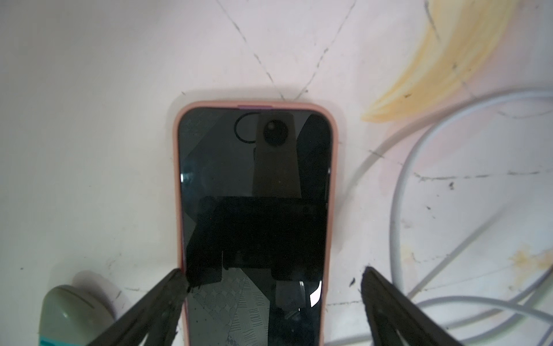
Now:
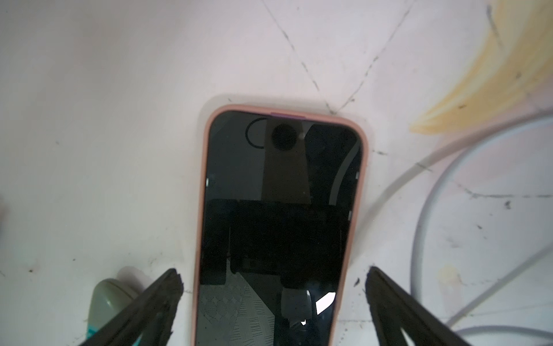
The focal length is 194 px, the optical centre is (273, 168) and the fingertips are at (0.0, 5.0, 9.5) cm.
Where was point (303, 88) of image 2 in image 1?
[257, 80]
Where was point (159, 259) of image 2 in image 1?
[119, 260]
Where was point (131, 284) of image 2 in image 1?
[88, 289]
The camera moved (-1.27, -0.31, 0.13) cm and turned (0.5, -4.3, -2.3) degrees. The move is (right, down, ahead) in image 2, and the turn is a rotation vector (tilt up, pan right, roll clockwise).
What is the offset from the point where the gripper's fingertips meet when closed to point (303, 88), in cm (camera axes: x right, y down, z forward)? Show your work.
In image 1: (257, 80)
Lens distortion: small
Corrected for the turn = (257, 80) rotated by (-0.5, 4.3, 2.3) degrees = (275, 82)
Disparity in x = 275 - 303 = -28 px
Pixels from centre = 275 - 273 = 2 px
Depth = (focal length · move right - pixels from centre · move ahead) / disparity = (194 · (-1.27) - 2 · 0.13) / (-28) = (-246.38 - 0.26) / (-28) = -246.64 / (-28) = 8.8 cm
Right of the camera ≈ 1.4 cm
Down from the camera ≈ -3.4 cm
From the fingertips = (right, down, depth) - fingertips = (1.4, -3.4, 8.8) - (0.0, 5.0, 9.5) = (1.4, -8.4, -0.7) cm
Between the fingers? no
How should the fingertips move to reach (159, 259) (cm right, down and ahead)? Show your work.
In image 1: (119, 260)
Lens distortion: small
Corrected for the turn = (119, 260) rotated by (-0.5, 4.3, 2.3) degrees = (138, 251)
Disparity in x = 138 - 159 = -21 px
Pixels from centre = 138 - 273 = -135 px
Depth = (focal length · move right - pixels from centre · move ahead) / disparity = (194 · (-1.27) - (-135) · 0.13) / (-21) = (-246.38 - (-17.55)) / (-21) = -228.83 / (-21) = 10.9 cm
Right of the camera ≈ -6.4 cm
Down from the camera ≈ 4.8 cm
From the fingertips = (right, down, depth) - fingertips = (-6.4, 4.8, 10.9) - (0.0, 5.0, 9.5) = (-6.4, -0.2, 1.4) cm
Between the fingers? no
